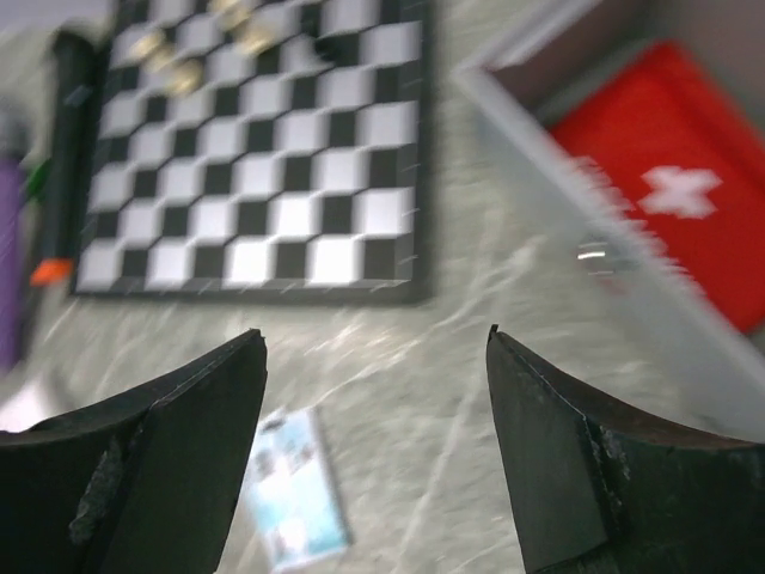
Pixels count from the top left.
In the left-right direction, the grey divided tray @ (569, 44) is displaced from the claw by 11.1 cm to the right.
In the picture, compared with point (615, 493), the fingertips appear higher.
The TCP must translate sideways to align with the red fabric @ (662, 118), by 17.9 cm to the right.
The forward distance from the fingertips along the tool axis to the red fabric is 19.5 cm.
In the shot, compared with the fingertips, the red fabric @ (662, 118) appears higher.
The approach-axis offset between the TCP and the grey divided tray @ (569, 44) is 21.1 cm.
